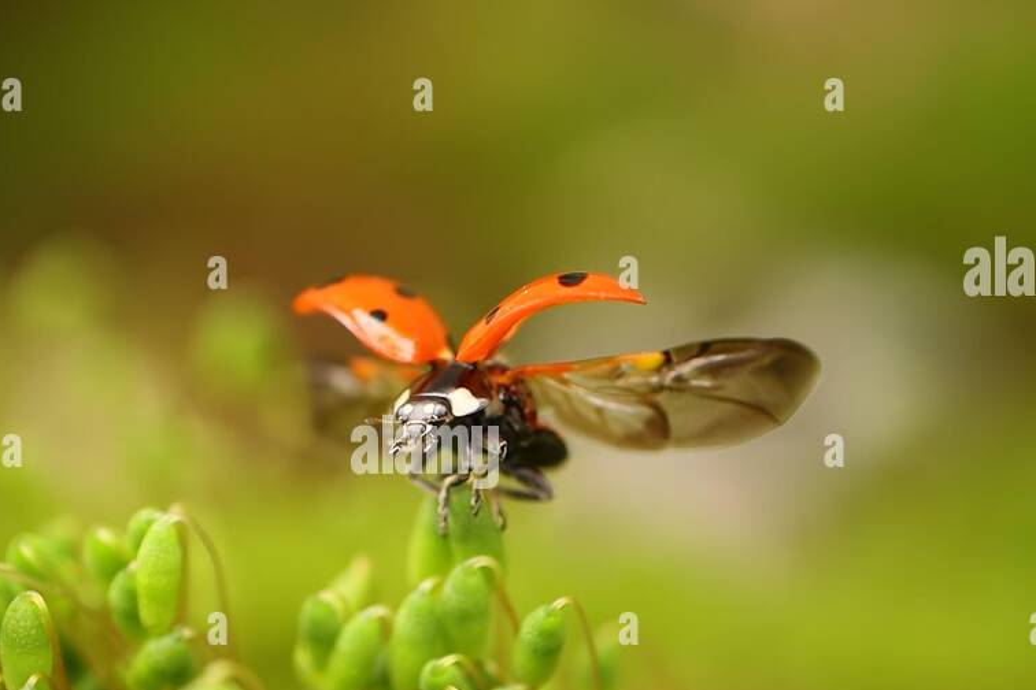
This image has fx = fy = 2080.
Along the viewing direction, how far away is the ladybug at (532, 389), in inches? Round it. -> approx. 3 in
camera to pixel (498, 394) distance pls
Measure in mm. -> approx. 66 mm
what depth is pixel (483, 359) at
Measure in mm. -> approx. 65 mm
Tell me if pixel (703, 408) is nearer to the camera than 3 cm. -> nope
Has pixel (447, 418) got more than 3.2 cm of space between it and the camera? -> yep
